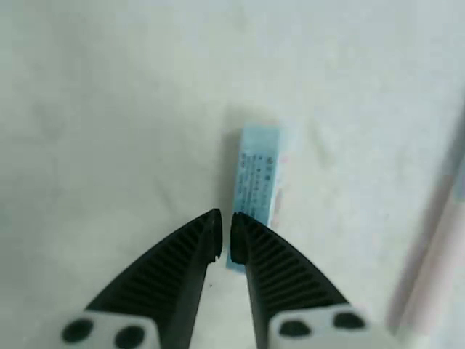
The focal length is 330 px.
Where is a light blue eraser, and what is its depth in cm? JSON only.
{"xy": [256, 182], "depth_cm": 13.6}
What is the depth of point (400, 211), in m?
0.149
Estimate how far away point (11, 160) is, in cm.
14.2
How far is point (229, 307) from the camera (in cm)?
15.3
